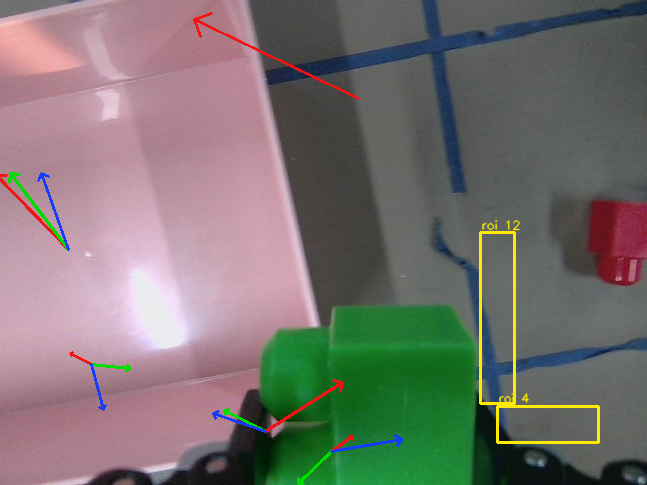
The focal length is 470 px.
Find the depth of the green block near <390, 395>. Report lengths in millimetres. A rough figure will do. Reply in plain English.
Looks like 121mm.
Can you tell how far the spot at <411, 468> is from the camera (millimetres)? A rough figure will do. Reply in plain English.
Approximately 125mm.
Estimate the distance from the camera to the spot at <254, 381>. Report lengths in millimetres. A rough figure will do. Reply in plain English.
Somewhere near 332mm.
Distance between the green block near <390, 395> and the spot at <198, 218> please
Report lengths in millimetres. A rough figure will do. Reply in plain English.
They're about 235mm apart.
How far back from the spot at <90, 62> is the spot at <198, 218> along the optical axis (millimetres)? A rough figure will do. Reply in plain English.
Looks like 47mm.
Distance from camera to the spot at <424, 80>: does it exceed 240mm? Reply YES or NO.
YES
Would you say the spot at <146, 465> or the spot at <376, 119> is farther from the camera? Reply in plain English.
The spot at <376, 119> is more distant.
